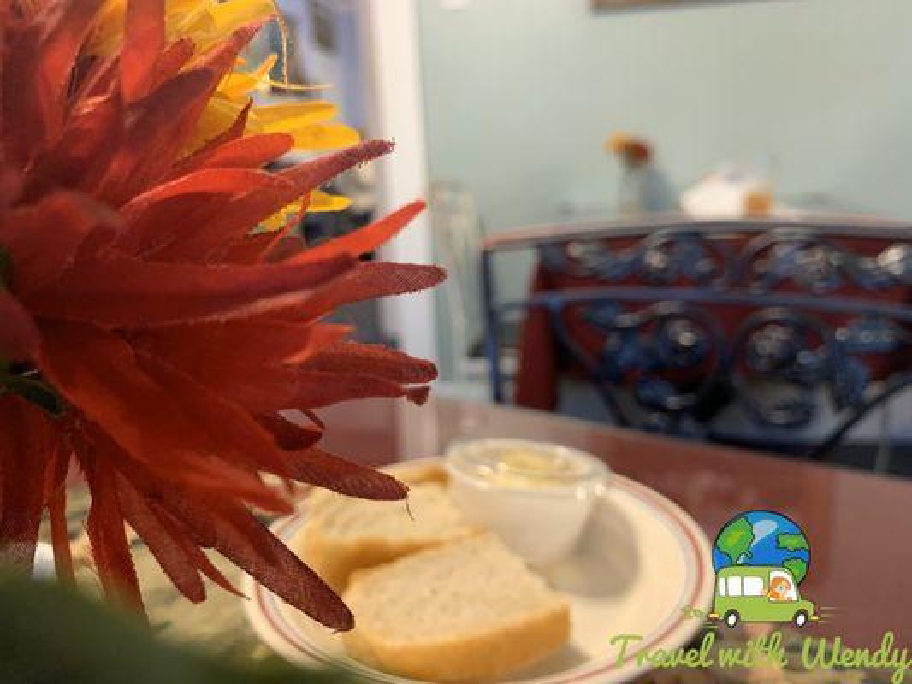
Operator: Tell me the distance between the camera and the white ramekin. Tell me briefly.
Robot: Estimated at 56.7 cm.
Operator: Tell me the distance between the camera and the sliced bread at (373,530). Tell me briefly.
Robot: Estimated at 56.0 cm.
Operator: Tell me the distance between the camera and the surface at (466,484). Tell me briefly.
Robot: Estimated at 58.4 cm.
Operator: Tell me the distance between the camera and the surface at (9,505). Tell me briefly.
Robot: Estimated at 34.3 cm.
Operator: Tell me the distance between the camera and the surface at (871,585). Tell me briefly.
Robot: Estimated at 53.4 cm.
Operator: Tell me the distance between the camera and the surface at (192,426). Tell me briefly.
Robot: Estimated at 32.7 cm.
